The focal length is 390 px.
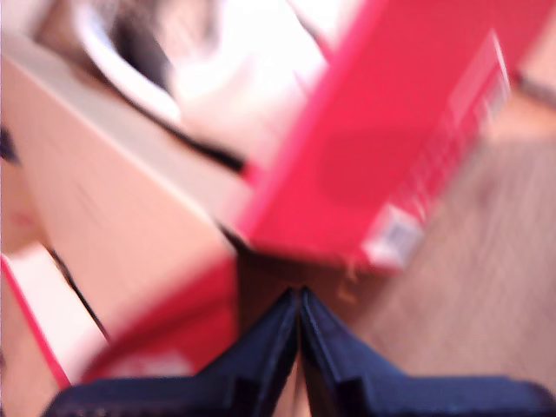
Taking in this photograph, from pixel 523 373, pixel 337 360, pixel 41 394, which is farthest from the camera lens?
pixel 41 394

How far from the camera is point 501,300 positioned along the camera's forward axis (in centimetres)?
15.9

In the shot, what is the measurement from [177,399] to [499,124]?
0.556ft

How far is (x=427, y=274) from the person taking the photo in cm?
17.7

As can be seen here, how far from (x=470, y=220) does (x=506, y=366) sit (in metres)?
0.060

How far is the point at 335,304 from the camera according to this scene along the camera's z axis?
0.659 ft

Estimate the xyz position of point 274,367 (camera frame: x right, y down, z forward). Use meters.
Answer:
(-0.003, 0.033, 0.086)

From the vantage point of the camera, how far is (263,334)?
0.098 metres

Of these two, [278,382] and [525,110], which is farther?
[525,110]

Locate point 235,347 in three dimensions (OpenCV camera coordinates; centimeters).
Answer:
(-1.2, 3.1, 9.2)

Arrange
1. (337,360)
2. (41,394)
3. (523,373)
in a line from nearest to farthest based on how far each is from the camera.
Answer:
(337,360)
(523,373)
(41,394)

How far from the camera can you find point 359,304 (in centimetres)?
19.4

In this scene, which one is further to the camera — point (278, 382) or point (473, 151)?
point (473, 151)

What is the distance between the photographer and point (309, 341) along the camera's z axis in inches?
3.97

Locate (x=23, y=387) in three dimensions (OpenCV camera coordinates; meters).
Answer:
(-0.267, 0.173, 0.397)

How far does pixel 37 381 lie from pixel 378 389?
1.433 ft

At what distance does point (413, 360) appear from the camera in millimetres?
175

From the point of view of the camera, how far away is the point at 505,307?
0.157 m

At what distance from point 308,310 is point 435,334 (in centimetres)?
8.7

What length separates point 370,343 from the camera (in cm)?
18.7

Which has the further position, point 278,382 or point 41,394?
point 41,394

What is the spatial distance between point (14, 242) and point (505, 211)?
1.305 ft

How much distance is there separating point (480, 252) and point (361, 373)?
0.110m
